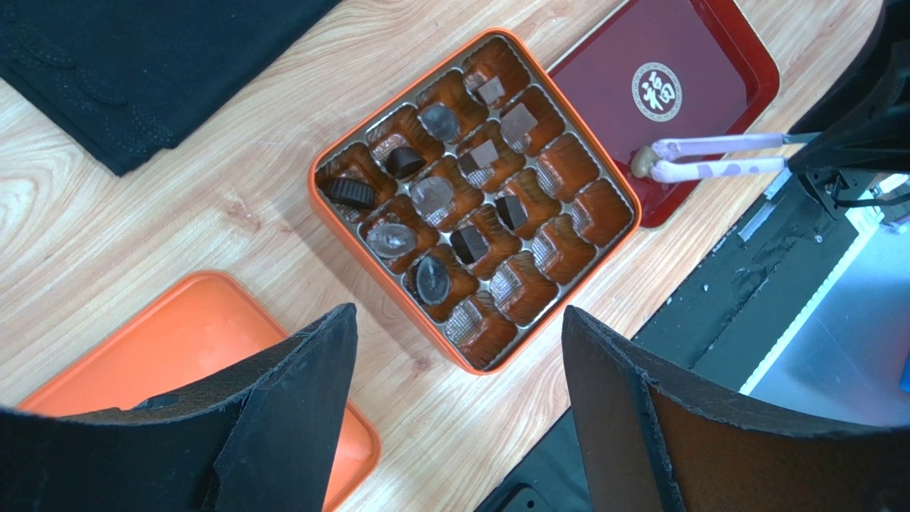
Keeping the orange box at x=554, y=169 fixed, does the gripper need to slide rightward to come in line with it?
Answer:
yes
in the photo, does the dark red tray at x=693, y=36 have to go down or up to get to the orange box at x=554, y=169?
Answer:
down
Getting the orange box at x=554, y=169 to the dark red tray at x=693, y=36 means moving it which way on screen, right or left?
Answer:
right
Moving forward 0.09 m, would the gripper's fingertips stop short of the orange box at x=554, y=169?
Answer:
yes
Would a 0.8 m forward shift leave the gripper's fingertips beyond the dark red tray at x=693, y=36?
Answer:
yes
